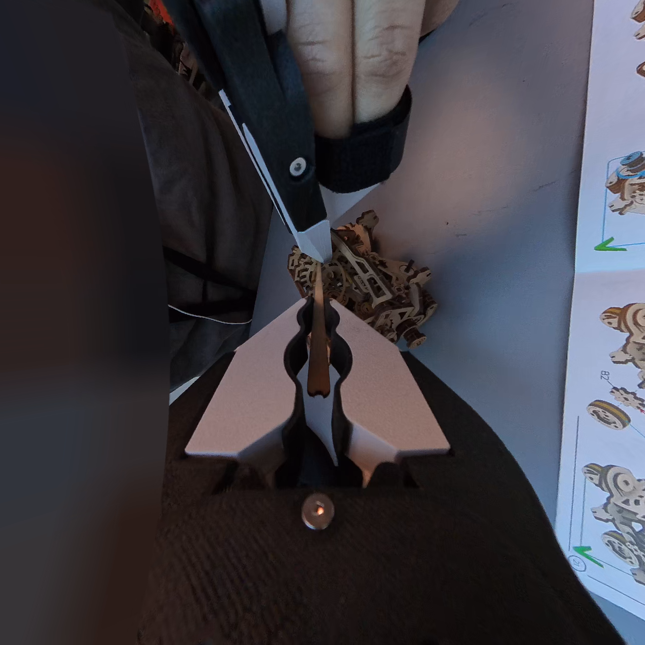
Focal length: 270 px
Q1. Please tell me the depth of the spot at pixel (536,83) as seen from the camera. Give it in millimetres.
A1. Approximately 155 mm.

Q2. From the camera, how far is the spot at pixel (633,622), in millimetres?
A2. I'd say 119 mm.

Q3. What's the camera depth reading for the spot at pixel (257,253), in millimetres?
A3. Looks like 341 mm.

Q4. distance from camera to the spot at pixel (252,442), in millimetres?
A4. Depth: 66 mm.

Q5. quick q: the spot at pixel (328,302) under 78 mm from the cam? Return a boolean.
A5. False

